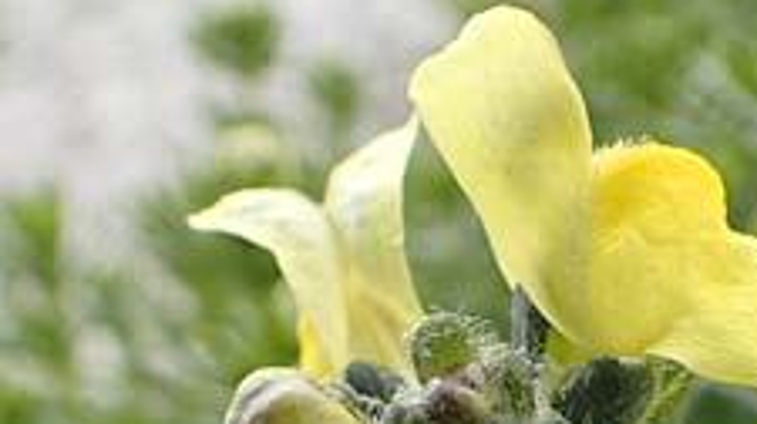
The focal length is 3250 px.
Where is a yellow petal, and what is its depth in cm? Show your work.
Position in the image: (516, 149)
Edge pixels: (476, 18), (566, 328)
Apparent span = √((566 − 476)² + (328 − 18)²) = 323 px
Physical span ≈ 1.7 cm
Depth = focal length × physical span ÷ apparent span = 3250 × 1.7 ÷ 323 = 17.1 cm
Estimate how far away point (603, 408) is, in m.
0.17
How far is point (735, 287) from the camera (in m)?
0.17
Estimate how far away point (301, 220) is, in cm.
18.8
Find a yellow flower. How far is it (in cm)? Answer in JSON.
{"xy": [600, 250], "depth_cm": 17.5}
